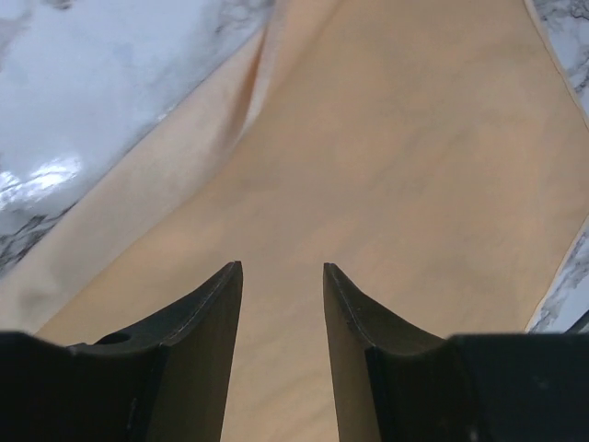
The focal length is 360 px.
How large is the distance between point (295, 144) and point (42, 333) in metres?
0.187

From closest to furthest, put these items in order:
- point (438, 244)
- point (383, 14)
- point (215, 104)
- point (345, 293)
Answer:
point (345, 293) → point (215, 104) → point (383, 14) → point (438, 244)

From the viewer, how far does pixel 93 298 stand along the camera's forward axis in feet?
0.674

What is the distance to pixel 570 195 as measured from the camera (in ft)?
1.320

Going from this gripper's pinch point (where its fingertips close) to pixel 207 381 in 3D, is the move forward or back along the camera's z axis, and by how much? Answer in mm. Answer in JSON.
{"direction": "back", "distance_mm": 59}

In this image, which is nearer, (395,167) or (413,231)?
(395,167)

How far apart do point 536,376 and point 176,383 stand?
2.33 inches

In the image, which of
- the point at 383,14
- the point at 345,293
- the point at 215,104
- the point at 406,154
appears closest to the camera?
the point at 345,293

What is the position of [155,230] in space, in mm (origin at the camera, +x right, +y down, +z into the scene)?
(-84, 3, 214)

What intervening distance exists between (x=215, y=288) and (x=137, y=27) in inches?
6.34

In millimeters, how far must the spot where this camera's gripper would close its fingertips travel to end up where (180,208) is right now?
98

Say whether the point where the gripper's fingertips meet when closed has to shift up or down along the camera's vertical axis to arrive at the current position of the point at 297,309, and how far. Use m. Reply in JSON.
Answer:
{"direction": "down", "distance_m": 0.044}

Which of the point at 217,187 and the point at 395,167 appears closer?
the point at 217,187

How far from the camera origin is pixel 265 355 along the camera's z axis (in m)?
0.263

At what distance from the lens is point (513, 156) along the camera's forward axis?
1.139ft

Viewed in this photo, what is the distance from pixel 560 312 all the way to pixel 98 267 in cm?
50.3

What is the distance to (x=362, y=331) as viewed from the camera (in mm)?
78

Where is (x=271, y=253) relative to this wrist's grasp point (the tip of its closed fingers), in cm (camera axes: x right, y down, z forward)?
(-1.2, 0.1, 10.1)

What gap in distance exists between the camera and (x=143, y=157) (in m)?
0.204

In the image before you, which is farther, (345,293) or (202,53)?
(202,53)

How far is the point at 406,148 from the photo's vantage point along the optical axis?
0.287 m

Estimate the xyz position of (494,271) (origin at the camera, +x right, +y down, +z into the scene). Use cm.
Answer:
(20.2, 4.7, 36.6)

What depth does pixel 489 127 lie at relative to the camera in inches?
12.76

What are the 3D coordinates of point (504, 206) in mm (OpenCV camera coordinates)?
(206, -18, 355)

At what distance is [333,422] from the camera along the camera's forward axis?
30.5 centimetres

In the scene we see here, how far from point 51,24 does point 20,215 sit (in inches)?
3.80

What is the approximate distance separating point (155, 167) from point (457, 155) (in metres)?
0.247
